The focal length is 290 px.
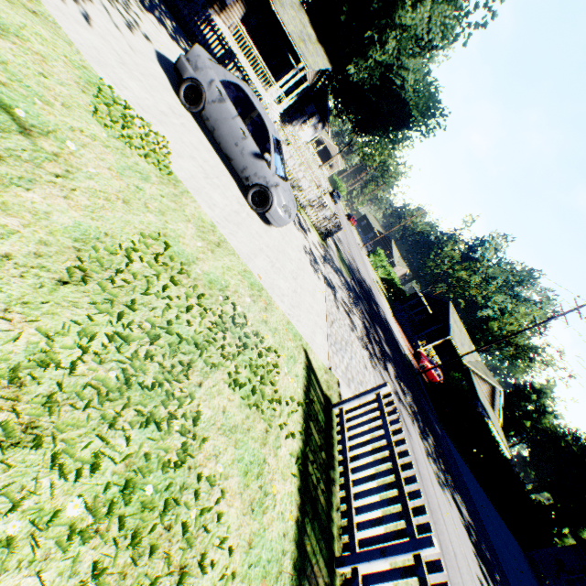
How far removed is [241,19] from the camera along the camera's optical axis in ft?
69.5

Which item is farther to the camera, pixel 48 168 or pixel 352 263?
pixel 352 263

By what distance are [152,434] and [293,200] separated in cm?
766

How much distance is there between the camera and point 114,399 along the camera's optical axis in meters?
2.34

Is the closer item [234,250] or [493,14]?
[234,250]

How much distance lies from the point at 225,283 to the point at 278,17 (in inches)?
937

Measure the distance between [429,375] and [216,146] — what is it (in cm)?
3088

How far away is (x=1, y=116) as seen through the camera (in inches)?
111

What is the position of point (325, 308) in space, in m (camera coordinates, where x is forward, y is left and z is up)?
(9.80, -1.09, -0.51)

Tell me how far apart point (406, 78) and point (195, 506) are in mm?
34505

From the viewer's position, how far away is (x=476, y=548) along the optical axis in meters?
11.1

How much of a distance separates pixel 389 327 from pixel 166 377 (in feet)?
79.7

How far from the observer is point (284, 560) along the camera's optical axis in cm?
308

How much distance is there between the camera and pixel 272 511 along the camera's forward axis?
3.28 m

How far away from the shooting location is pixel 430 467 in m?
11.4

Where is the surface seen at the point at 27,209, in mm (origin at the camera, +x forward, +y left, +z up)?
(2592, 2345, 741)

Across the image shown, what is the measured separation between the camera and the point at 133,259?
3285 mm

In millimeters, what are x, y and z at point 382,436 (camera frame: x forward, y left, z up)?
(4883, -1488, -2388)

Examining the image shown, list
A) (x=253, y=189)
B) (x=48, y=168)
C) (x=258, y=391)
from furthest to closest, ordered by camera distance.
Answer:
(x=253, y=189), (x=258, y=391), (x=48, y=168)

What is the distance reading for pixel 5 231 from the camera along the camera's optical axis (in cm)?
234

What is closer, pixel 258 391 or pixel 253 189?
pixel 258 391

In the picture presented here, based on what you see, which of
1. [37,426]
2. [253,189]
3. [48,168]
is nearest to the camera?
[37,426]

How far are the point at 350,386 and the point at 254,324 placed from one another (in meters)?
3.89
